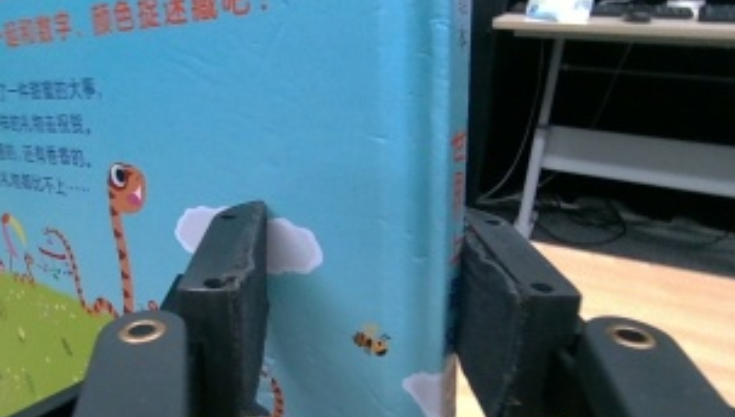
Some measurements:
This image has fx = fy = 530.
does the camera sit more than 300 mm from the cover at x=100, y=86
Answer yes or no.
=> No
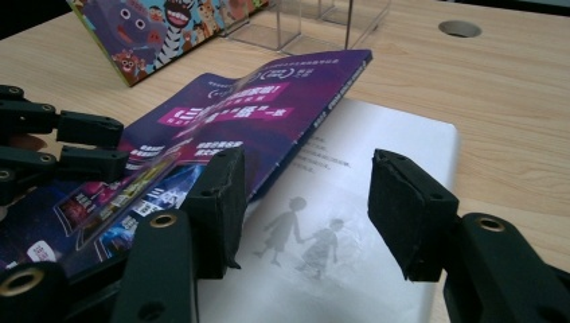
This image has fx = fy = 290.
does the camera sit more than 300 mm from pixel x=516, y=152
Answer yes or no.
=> No
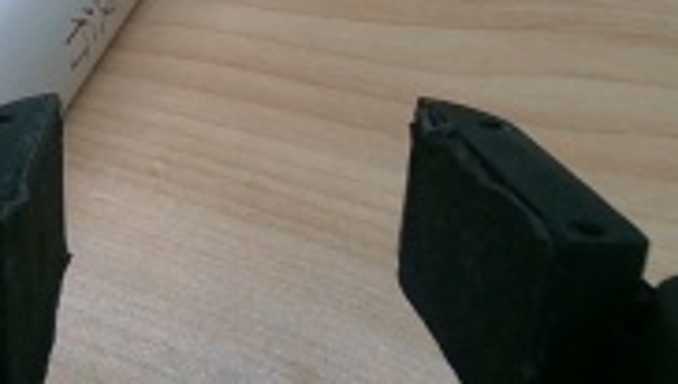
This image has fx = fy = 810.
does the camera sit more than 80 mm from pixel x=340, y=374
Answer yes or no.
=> Yes
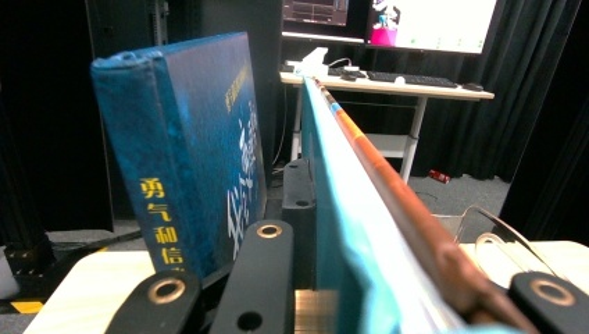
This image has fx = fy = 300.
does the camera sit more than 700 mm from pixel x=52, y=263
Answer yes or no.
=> Yes
